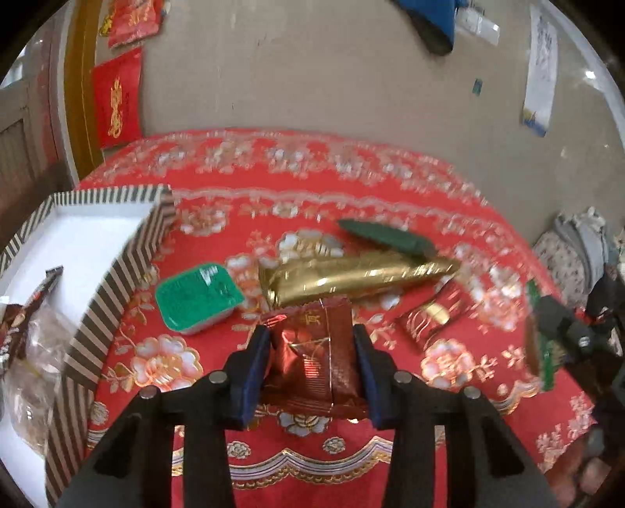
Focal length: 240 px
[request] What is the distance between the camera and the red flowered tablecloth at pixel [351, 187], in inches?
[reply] Roughly 12.1 inches.
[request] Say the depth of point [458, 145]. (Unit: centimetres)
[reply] Its depth is about 51.3 centimetres.
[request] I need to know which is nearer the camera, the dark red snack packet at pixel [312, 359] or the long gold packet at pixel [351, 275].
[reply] The dark red snack packet, it seems.
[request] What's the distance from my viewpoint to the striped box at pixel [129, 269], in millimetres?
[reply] I'd say 138 millimetres.
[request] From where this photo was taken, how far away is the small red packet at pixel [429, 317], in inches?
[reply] The small red packet at pixel [429, 317] sits about 6.3 inches away.
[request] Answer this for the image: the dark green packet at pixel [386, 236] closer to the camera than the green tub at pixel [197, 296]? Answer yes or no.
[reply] no
